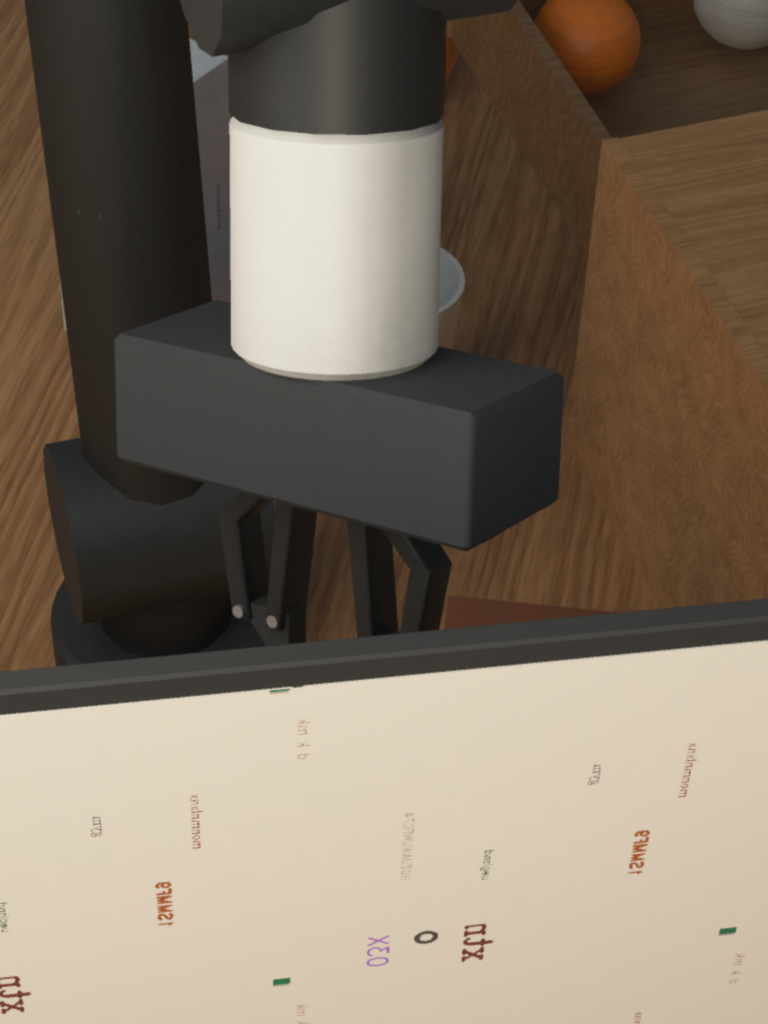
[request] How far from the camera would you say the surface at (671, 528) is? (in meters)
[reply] 1.191 m
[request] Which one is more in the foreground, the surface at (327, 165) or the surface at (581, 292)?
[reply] The surface at (327, 165)
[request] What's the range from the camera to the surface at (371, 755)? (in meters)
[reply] 0.636 m
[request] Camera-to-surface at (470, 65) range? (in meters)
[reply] 1.378 m
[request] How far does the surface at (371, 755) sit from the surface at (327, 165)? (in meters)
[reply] 0.189 m
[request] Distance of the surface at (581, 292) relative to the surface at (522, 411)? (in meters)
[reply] 0.693 m
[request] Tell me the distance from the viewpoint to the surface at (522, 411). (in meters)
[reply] 0.731 m
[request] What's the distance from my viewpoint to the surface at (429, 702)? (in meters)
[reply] 0.623 m
